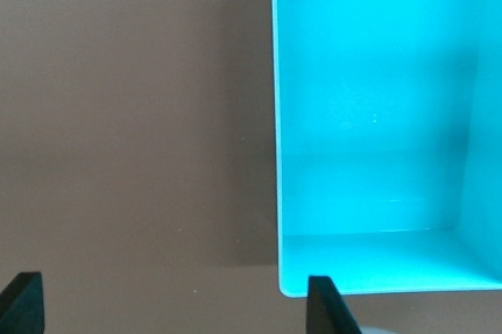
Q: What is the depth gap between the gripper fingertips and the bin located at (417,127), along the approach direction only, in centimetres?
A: The bin located at (417,127): 35.0 centimetres.
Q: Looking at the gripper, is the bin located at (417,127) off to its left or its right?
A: I'm going with right.
